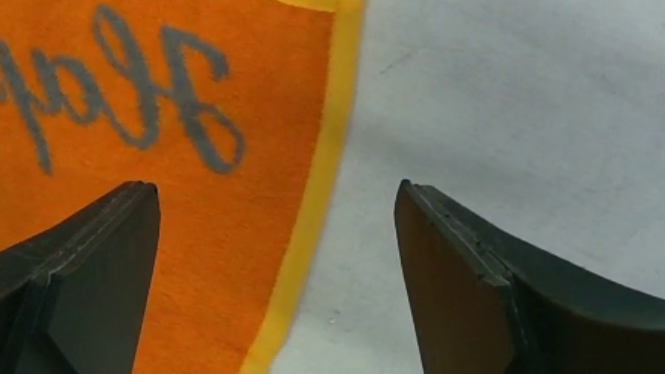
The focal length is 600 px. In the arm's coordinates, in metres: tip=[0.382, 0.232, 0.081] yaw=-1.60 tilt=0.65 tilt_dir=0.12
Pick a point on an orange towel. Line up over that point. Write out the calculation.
Orange towel: pixel (9, 57)
Going straight down, the gripper lands at: (290, 116)
Offset right in the image ≈ -0.110 m
Offset up in the image ≈ 0.020 m
Image right, in the arm's axes = (cos(yaw), sin(yaw)) = (cos(-1.60), sin(-1.60)) = (-0.029, -1.000)
Image up, in the arm's axes = (-sin(yaw), cos(yaw)) = (1.000, -0.029)
Move = offset right * image right + offset up * image up = -0.110 * (-0.029, -1.000) + 0.020 * (1.000, -0.029) = (0.023, 0.109) m
New position = tip + move = (0.382, 0.232) + (0.023, 0.109) = (0.405, 0.341) m
Length of the move = sqrt(0.023^2 + 0.109^2) = 0.111 m
Lined up before moving (within 0.02 m)? 0.111 >= 0.02, so no
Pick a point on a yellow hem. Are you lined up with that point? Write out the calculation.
Yellow hem: pixel (346, 3)
Going straight down, the gripper lands at: (290, 116)
Offset right in the image ≈ 0.020 m
Offset up in the image ≈ 0.042 m
Image right, in the arm's axes = (cos(yaw), sin(yaw)) = (cos(-1.60), sin(-1.60)) = (-0.029, -1.000)
Image up, in the arm's axes = (-sin(yaw), cos(yaw)) = (1.000, -0.029)
Move = offset right * image right + offset up * image up = 0.020 * (-0.029, -1.000) + 0.042 * (1.000, -0.029) = (0.041, -0.021) m
New position = tip + move = (0.382, 0.232) + (0.041, -0.021) = (0.423, 0.211) m
Length of the move = sqrt(0.041^2 + (-0.021)^2) = 0.046 m
Lined up (within 0.02 m)? 0.046 >= 0.02, so no
